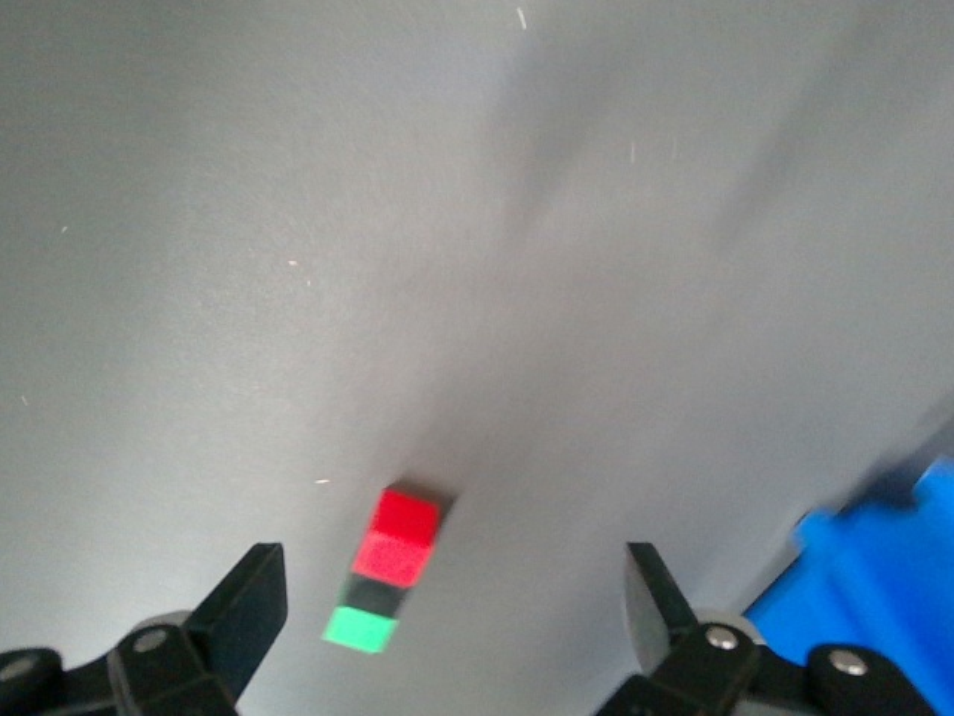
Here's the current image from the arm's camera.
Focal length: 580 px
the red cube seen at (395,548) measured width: 1.3 inches
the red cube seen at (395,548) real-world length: 1.9 inches
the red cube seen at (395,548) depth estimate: 11.9 inches
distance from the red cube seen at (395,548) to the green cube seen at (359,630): 2.7 inches
